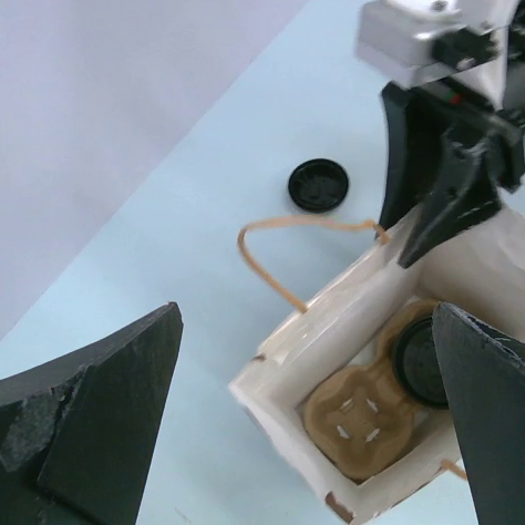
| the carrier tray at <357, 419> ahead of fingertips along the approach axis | 4 in |
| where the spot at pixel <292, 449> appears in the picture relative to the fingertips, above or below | below |
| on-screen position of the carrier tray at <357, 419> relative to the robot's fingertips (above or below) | below |
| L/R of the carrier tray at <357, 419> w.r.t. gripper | right |
